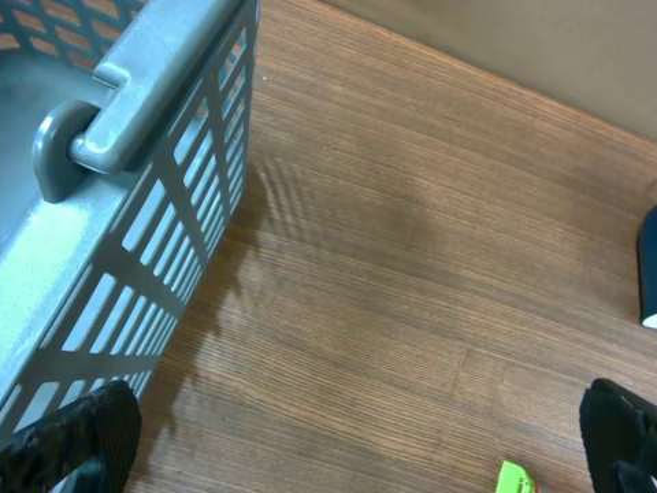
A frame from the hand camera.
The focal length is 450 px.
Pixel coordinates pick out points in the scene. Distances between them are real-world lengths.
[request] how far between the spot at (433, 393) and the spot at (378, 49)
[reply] Somewhere around 33.6 centimeters.
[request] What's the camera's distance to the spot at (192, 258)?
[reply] Roughly 27.0 centimeters from the viewpoint.
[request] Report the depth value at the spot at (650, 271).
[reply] Approximately 38.0 centimeters.
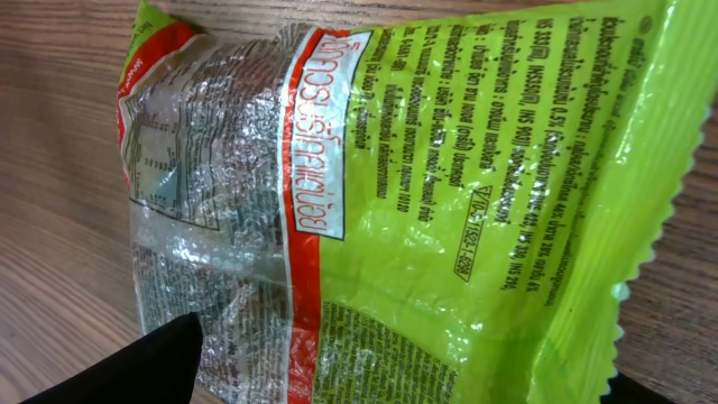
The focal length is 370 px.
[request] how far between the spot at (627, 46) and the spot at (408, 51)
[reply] Somewhere around 3.6 centimeters.
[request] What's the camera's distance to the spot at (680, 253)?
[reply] Roughly 8.0 centimeters from the viewpoint.
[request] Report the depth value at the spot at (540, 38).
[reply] Approximately 6.3 centimeters.
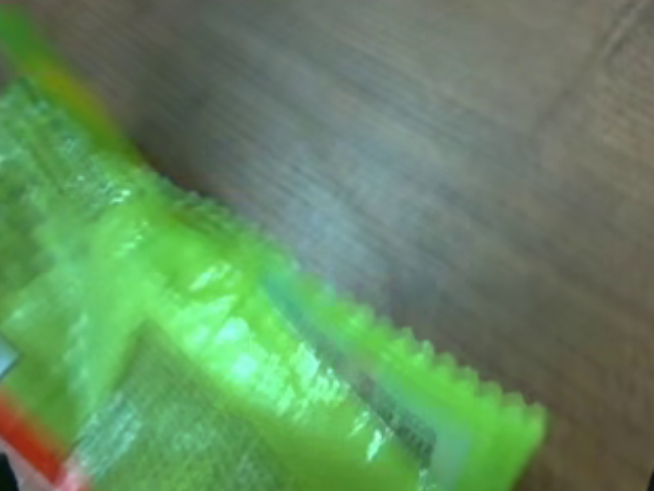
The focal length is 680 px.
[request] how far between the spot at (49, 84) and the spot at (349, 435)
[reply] Somewhere around 10.3 centimeters.
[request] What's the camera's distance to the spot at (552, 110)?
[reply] Roughly 14.1 centimeters from the viewpoint.
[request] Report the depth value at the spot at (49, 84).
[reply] Approximately 15.0 centimeters.
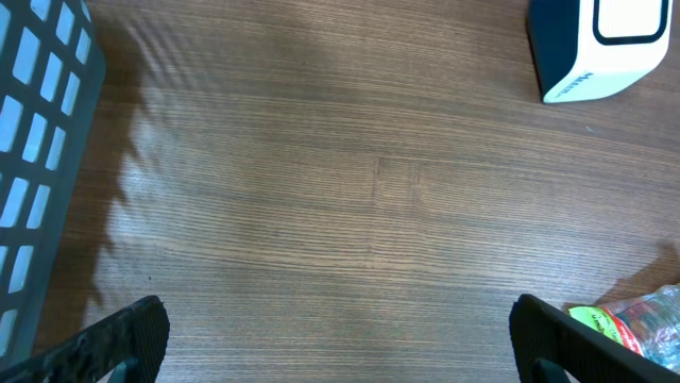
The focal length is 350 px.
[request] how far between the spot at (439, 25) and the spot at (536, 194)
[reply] Somewhere around 18.4 centimeters.
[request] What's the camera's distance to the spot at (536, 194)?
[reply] Roughly 31.6 centimeters from the viewpoint.
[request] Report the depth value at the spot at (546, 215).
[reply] Approximately 31.5 centimeters.
